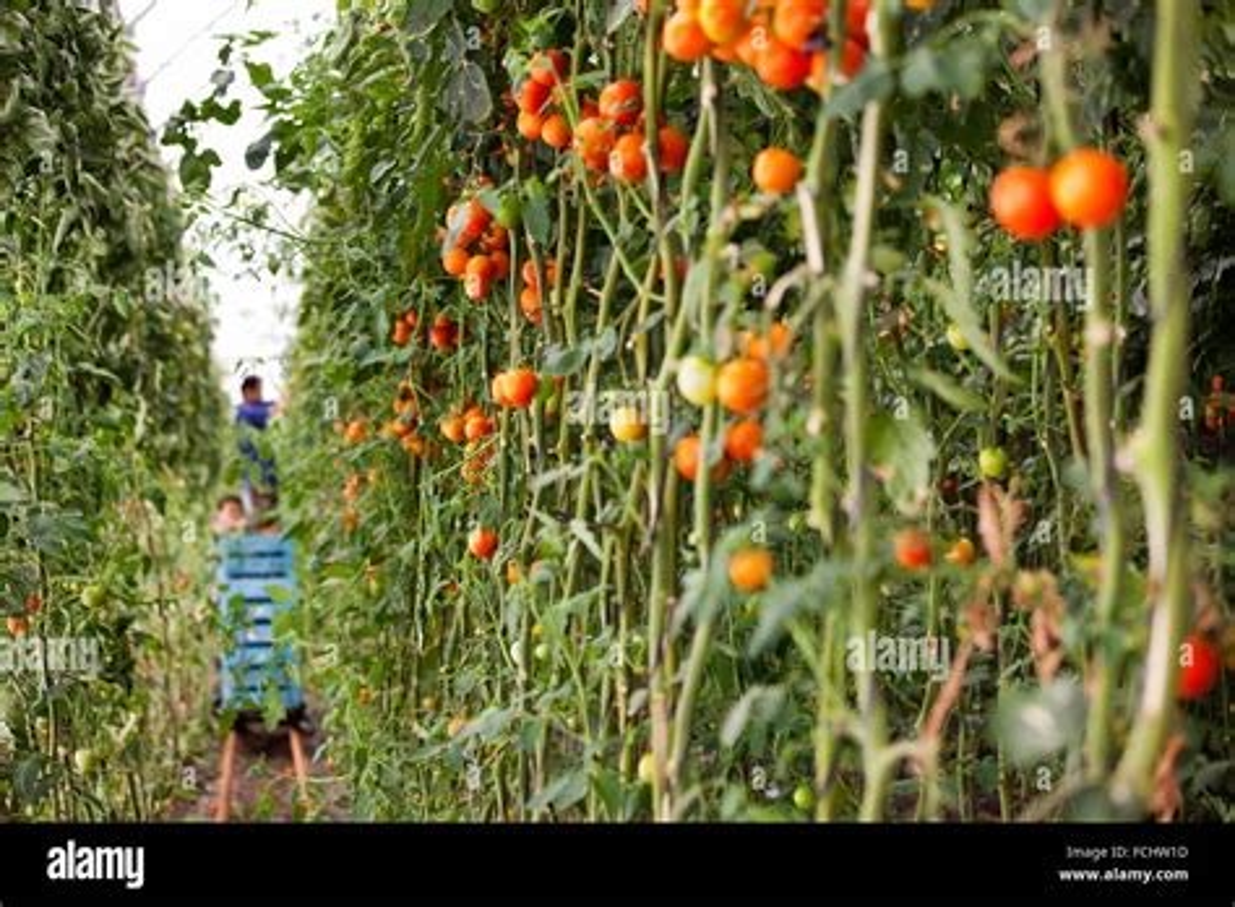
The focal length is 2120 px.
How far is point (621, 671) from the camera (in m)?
2.29
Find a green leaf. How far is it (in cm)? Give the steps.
Pixel: (962, 287)
Endpoints: (936, 199), (1004, 379)
Apparent span = sqrt((1004 - 936)^2 + (379 - 199)^2) = 192 px
Real span ≈ 17.5 cm
Distance = focal length * real span / apparent span = 2120 * 17.5 / 192 = 193.2 cm
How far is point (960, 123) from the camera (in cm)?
224.7
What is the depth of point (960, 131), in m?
2.24
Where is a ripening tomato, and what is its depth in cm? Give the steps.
Pixel: (1090, 188)
Endpoints: (1064, 157), (1116, 220)
Apparent span = sqrt((1116 - 1064)^2 + (220 - 157)^2) = 82 px
Real span ≈ 6.9 cm
Distance = focal length * real span / apparent span = 2120 * 6.9 / 82 = 178.4 cm
